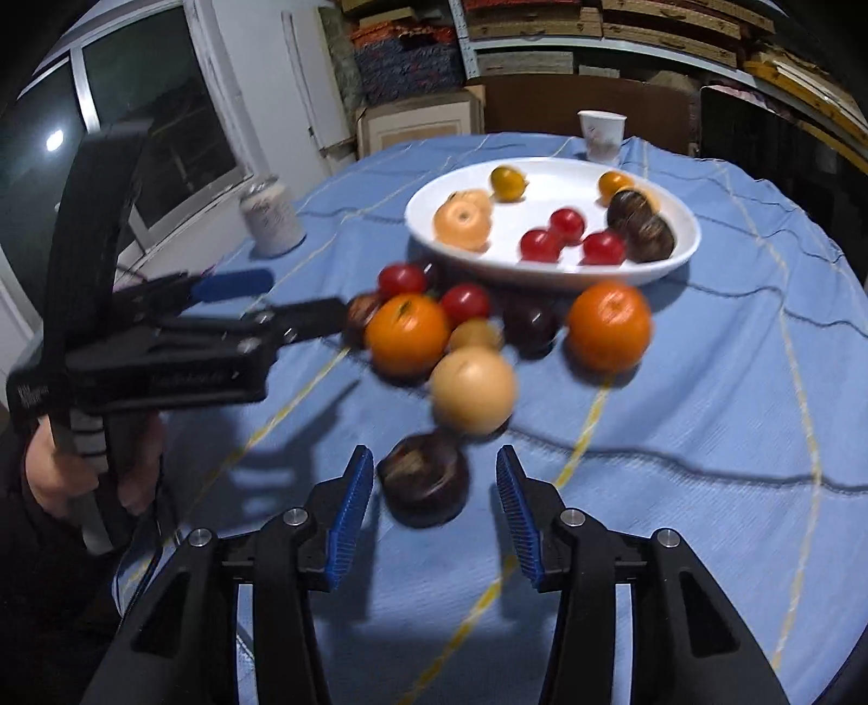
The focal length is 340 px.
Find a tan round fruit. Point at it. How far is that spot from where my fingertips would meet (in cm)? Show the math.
Where the fingertips would meet: pixel (438, 461), depth ≈ 12.9 cm
Tan round fruit: pixel (473, 390), depth ≈ 14.2 cm
Ahead = object depth - fingertip depth = 14.2 - 12.9 = 1.3 cm
Right of the fingertips ≈ 1.5 cm
Down from the fingertips ≈ -2.8 cm
Total distance = √(ahead² + right² + down²) = √(1.3² + 1.5² + (-2.8)²) = 3.4 cm
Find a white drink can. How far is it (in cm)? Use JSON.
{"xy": [270, 219], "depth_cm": 32.1}
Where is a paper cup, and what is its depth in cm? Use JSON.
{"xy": [601, 135], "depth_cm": 35.3}
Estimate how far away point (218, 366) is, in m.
0.09
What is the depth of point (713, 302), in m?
0.18
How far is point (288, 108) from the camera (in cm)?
102.4
